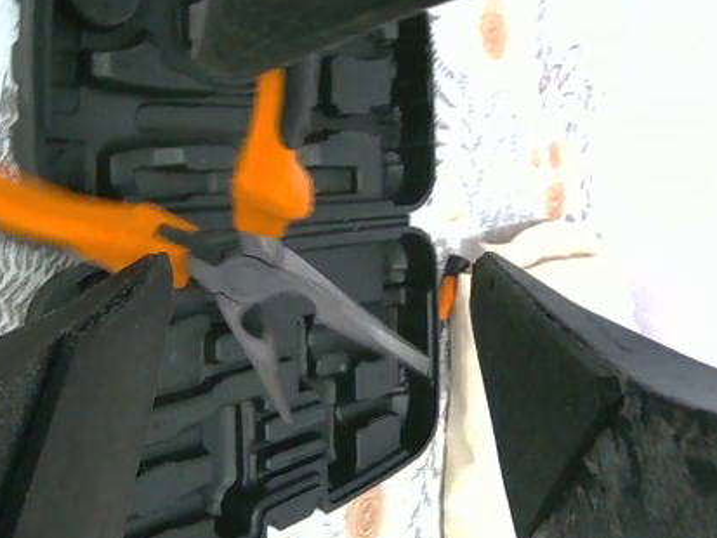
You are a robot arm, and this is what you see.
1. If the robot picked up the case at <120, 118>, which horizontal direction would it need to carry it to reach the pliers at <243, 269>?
right
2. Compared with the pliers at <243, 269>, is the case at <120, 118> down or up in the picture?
up
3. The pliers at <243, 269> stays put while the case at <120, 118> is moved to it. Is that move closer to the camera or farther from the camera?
closer
